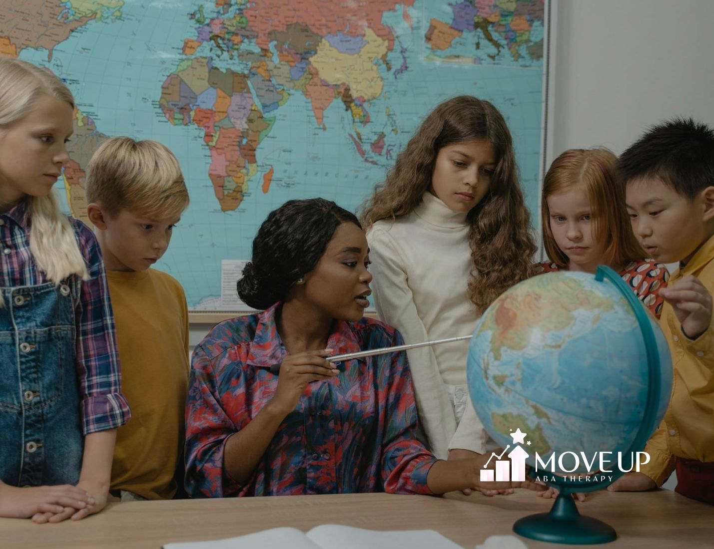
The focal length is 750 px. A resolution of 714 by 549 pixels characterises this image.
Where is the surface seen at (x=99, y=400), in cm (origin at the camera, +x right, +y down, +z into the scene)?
(-49, 24, 143)

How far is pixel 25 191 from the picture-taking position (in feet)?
4.54

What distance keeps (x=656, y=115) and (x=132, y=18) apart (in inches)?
78.4

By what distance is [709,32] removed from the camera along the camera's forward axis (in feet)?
9.48

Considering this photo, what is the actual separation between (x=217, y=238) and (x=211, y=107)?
470 millimetres

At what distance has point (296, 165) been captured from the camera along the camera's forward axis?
109 inches

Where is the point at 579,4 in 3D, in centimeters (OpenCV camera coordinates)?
(89, -108, 299)

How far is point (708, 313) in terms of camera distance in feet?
4.04

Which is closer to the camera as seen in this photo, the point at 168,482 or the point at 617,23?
the point at 168,482

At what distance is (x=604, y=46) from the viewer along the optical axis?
2980mm

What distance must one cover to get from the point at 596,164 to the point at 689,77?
1322 millimetres

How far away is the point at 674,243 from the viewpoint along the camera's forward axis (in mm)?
1528

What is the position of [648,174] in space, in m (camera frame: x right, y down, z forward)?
(0.62, -0.21, 1.60)

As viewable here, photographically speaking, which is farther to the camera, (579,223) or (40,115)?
(579,223)

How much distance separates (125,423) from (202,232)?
122 centimetres

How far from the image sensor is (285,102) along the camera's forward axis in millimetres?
2754

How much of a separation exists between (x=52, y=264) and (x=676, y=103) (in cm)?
245

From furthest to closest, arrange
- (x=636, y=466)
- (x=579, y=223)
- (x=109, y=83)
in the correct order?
(x=109, y=83) → (x=579, y=223) → (x=636, y=466)

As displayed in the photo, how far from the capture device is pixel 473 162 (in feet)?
6.23

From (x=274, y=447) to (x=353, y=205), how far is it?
1.43 meters

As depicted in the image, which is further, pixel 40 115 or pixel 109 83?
pixel 109 83

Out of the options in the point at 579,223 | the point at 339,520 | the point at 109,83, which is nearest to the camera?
the point at 339,520

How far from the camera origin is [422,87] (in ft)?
9.47
